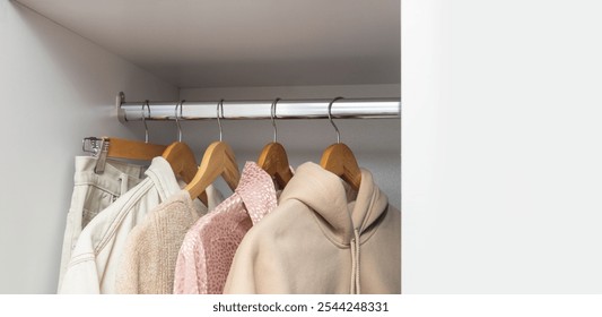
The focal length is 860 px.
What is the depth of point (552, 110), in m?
0.997
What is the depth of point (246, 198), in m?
1.300
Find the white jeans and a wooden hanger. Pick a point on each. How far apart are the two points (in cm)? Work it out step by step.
White jeans: pixel (94, 196), depth ≈ 139.9 cm
Wooden hanger: pixel (215, 166), depth ≈ 138.6 cm
Offset across the image ≈ 20.5 cm
Depth offset = 139.9 − 138.6 = 1.3 cm
Total distance = √(offset across the image² + depth offset²) = √(20.5² + 1.3²) = 20.5 cm
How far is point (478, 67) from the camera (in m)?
1.022
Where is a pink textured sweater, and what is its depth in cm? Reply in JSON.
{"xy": [223, 234], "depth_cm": 126.2}
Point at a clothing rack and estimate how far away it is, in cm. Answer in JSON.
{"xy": [259, 109], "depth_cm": 143.7}
